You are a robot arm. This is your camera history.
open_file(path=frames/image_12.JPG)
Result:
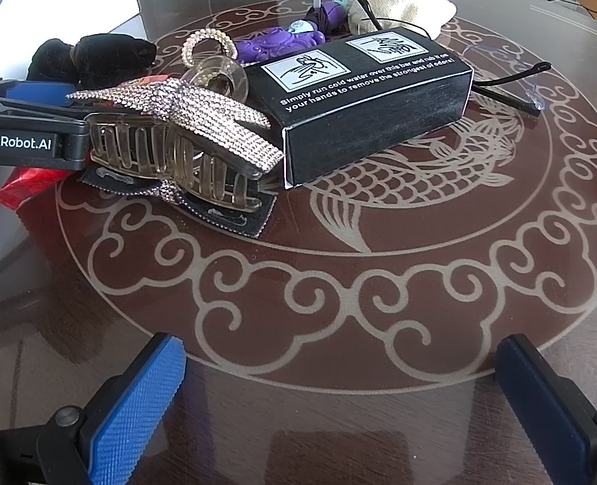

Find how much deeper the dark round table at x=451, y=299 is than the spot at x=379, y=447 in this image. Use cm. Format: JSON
{"answer_cm": 2.4}

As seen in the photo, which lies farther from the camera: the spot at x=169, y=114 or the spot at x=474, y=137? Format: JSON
{"answer": "spot at x=474, y=137"}

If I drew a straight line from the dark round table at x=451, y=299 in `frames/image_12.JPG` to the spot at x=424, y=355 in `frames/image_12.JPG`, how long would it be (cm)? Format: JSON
{"answer_cm": 2.3}

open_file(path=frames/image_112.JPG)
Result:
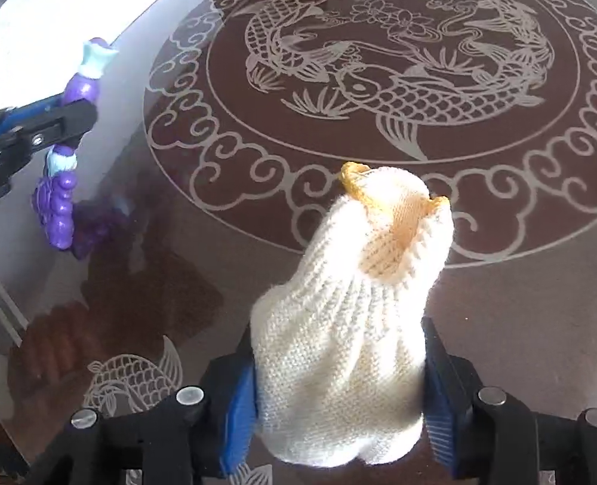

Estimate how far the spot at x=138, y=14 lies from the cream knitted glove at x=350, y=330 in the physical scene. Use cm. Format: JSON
{"answer_cm": 39.5}

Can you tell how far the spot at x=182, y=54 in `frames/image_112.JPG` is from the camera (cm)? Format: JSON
{"answer_cm": 24.9}

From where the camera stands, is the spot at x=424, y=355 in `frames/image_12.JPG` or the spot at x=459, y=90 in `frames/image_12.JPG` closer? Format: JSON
{"answer": "spot at x=424, y=355 in `frames/image_12.JPG`"}

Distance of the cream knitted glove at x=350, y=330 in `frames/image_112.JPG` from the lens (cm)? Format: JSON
{"answer_cm": 9.8}

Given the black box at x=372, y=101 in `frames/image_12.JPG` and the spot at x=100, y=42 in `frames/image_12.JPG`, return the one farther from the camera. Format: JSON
{"answer": "spot at x=100, y=42 in `frames/image_12.JPG`"}

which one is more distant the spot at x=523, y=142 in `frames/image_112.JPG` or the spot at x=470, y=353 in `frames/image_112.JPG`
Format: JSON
{"answer": "spot at x=523, y=142 in `frames/image_112.JPG`"}

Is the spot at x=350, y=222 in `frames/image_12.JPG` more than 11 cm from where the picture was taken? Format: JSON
{"answer": true}

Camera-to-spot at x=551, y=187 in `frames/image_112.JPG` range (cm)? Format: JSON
{"answer_cm": 13.8}

